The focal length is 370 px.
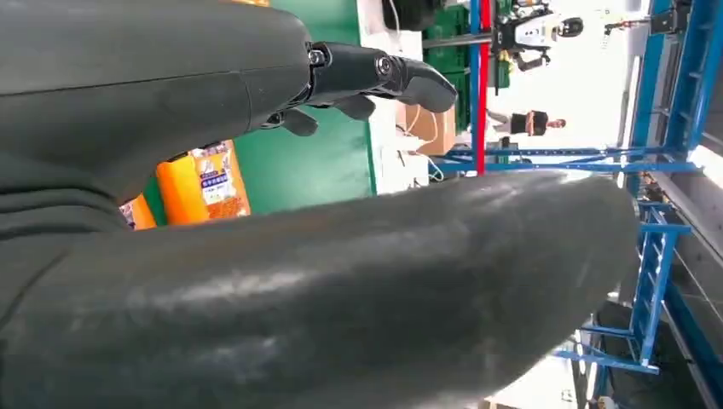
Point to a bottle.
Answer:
(205, 182)

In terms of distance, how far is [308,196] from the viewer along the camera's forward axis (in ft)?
2.143
